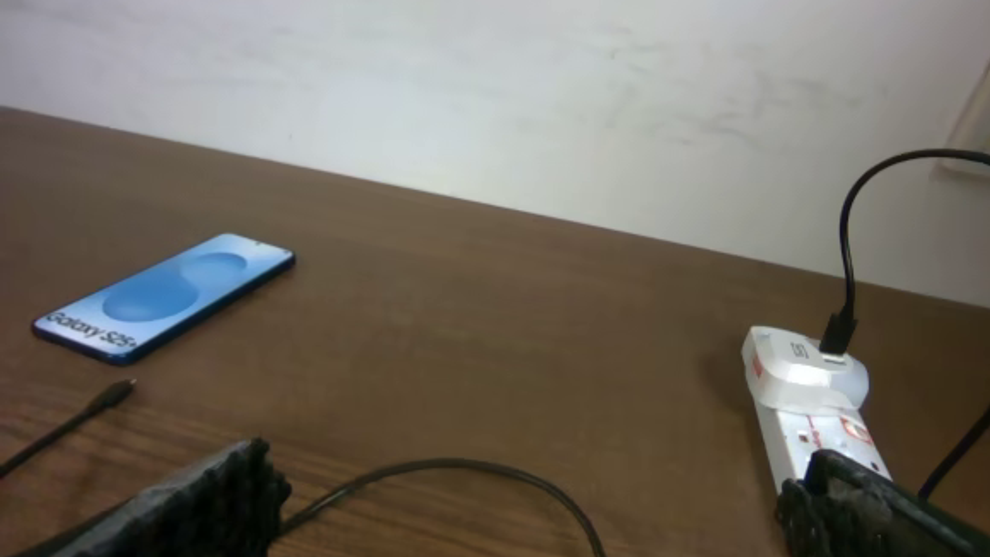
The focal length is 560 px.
gripper to the phone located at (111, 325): go left or go right? The phone? left.
Estimate how much forward motion is left before the fingertips come level with the phone. Answer in cm. About 23.0 cm along the axis.
